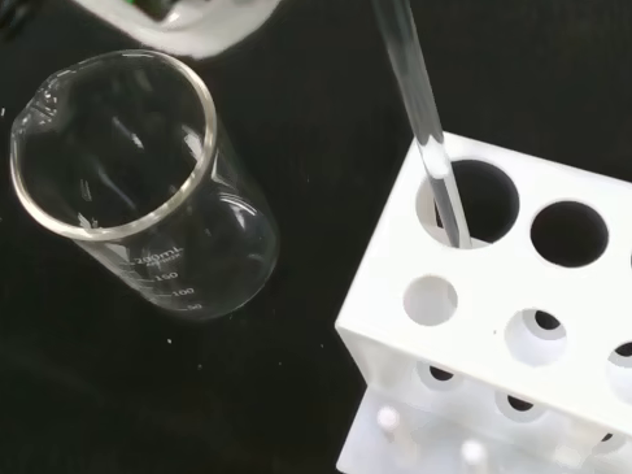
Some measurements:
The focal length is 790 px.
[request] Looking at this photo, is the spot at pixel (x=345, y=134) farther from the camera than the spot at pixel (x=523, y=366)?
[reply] yes
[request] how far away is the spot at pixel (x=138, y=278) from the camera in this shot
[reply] 0.282 m
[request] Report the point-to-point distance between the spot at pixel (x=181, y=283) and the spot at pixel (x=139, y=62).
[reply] 0.079 m
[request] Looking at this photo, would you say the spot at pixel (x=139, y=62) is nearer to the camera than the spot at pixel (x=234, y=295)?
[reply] yes
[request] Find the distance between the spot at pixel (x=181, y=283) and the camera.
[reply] 0.289 m
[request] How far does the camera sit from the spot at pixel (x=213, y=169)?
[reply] 0.251 m
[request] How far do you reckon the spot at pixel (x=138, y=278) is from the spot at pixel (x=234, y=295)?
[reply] 0.047 m
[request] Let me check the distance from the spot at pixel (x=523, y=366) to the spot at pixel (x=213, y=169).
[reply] 0.111 m
